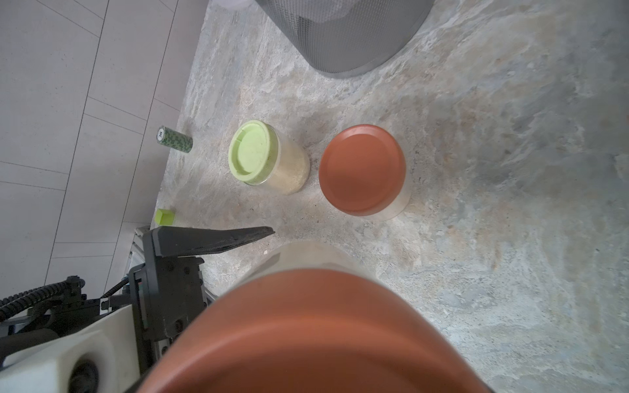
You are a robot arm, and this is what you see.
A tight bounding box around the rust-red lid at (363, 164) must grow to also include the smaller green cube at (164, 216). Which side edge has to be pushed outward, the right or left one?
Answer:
Left
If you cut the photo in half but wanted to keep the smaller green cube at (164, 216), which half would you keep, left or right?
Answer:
Left
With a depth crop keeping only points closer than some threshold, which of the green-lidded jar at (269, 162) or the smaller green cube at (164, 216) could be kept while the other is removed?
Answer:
The green-lidded jar
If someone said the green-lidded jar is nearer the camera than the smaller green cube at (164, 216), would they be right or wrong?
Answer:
Right
